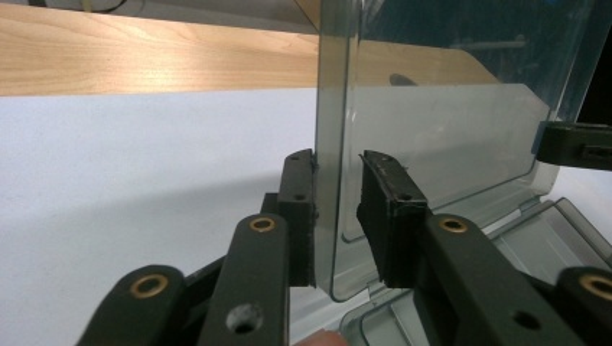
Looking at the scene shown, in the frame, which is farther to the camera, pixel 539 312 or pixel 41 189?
pixel 41 189

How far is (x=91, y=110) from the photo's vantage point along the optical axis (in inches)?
5.87

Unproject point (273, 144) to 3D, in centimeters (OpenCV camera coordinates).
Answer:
(-1.9, -1.7, 18.5)

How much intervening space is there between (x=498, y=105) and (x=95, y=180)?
0.723 feet

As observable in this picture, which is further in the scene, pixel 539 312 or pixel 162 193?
pixel 162 193

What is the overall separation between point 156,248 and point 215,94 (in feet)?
0.333

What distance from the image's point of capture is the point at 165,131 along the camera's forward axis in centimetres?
15.9

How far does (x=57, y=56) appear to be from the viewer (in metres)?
0.184

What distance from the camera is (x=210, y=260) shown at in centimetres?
13.1

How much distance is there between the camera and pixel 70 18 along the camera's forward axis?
0.676 ft

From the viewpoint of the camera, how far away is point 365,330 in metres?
0.140

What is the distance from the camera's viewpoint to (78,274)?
11.0 centimetres

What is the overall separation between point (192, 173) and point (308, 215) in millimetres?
92

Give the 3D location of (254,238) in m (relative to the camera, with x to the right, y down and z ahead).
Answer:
(-0.011, 0.014, 0.068)

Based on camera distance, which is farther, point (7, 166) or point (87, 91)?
point (87, 91)

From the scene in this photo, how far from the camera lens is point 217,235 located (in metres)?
0.139

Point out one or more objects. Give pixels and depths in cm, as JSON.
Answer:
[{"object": "lid", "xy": [446, 136], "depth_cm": 17.9}]

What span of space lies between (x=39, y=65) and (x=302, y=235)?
7.66 inches
